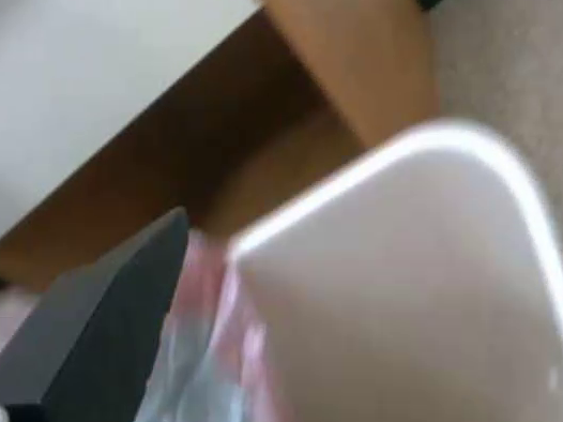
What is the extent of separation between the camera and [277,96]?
74.0 centimetres

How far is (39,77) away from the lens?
0.42 metres

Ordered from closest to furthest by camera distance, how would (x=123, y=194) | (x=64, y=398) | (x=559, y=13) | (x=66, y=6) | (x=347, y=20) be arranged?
1. (x=64, y=398)
2. (x=66, y=6)
3. (x=347, y=20)
4. (x=559, y=13)
5. (x=123, y=194)

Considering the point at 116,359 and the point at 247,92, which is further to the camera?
the point at 247,92

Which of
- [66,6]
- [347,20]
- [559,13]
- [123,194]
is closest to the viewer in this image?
[66,6]

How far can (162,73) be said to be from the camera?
411 mm

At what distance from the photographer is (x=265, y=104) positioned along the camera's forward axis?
0.75 m

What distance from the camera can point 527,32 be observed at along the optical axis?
0.57 metres

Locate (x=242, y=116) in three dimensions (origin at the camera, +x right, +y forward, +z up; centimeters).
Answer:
(-5.5, 78.9, 10.7)

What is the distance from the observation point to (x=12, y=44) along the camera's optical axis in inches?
16.05

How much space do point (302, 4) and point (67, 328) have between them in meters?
0.33

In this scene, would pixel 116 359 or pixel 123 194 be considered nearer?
pixel 116 359

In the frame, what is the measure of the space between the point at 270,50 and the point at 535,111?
37.6 centimetres

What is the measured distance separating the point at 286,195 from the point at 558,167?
1.003 feet

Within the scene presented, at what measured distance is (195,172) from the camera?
0.81m

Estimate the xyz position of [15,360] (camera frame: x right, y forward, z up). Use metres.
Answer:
(-0.039, 0.087, -0.017)

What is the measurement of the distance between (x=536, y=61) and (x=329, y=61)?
28.7cm

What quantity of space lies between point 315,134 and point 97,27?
0.30 meters

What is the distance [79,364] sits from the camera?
0.285 feet

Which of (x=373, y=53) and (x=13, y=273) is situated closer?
(x=373, y=53)

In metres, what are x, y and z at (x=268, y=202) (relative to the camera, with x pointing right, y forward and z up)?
(-0.014, 0.652, 0.008)

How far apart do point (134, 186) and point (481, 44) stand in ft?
1.55

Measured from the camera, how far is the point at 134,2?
1.236 ft
